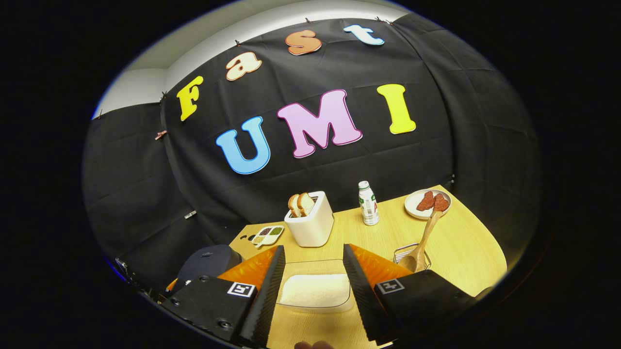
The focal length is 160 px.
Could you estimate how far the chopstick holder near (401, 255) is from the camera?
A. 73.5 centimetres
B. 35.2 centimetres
B.
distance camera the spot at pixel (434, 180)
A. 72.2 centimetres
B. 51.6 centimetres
A.
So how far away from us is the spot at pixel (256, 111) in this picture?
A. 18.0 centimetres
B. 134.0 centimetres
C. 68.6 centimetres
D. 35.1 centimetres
C.
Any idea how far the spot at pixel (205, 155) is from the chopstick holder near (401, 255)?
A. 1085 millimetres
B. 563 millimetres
A.
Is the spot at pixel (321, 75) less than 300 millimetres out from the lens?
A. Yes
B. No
B.
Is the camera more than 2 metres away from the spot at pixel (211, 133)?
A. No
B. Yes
A.
